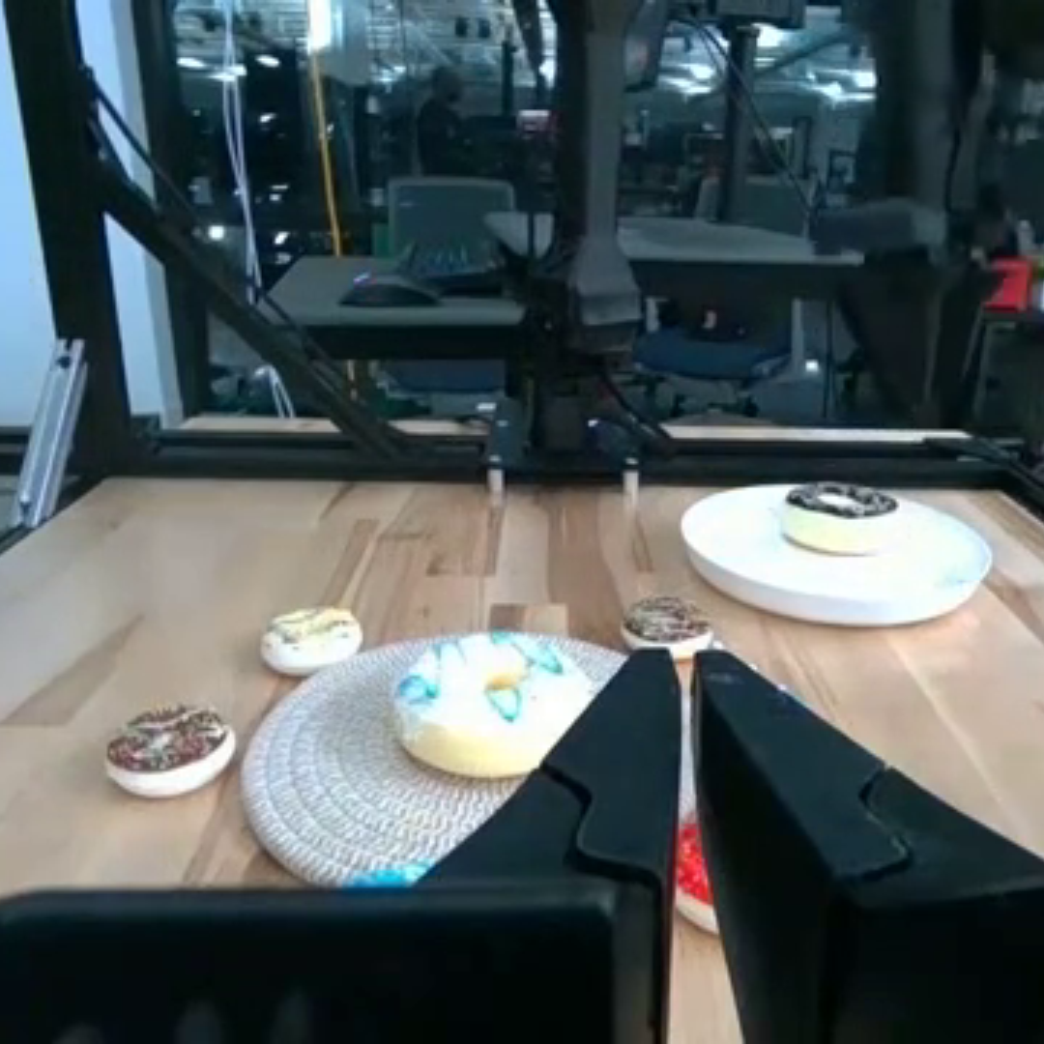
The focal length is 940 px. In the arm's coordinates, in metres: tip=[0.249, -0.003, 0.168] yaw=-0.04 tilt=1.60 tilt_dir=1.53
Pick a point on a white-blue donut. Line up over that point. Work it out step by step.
White-blue donut: pixel (485, 706)
Going straight down, the gripper lands: below the picture
Error right in the picture ~ -0.055 m
Error up in the picture ~ 0.236 m
Picture right, in the arm's axes = (cos(yaw), sin(yaw)) = (cos(-0.04), sin(-0.04)) = (0.999, -0.040)
Picture up, in the arm's axes = (-sin(yaw), cos(yaw)) = (0.040, 0.999)
Move = error right * picture right + error up * picture up = -0.055 * (0.999, -0.040) + 0.236 * (0.040, 0.999) = (-0.046, 0.238) m
New position = tip + move = (0.249, -0.003) + (-0.046, 0.238) = (0.203, 0.235) m
Length of the move = sqrt((-0.046)**2 + 0.238**2) = 0.242 m
Lined up already (within 0.02 m)? 0.242 >= 0.02, so no
